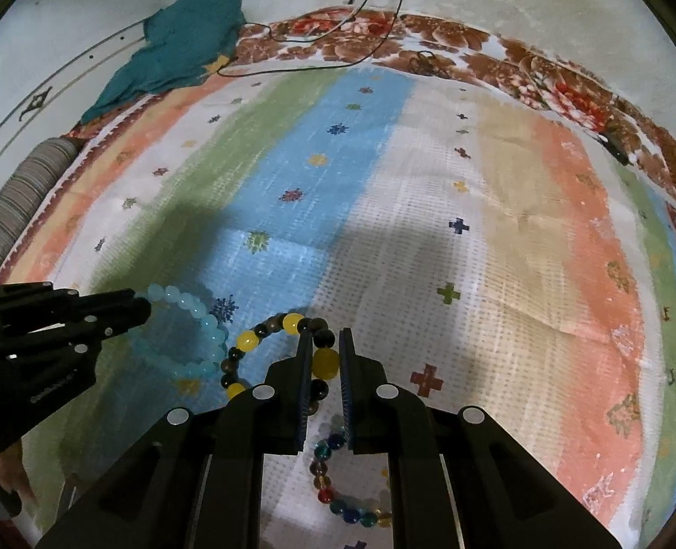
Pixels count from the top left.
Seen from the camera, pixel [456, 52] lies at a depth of 42.1 cm.
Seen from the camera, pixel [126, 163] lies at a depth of 30.0 cm.
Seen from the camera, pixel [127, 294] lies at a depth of 13.9 cm.
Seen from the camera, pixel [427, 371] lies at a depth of 15.2 cm.
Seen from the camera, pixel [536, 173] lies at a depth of 24.3 cm.
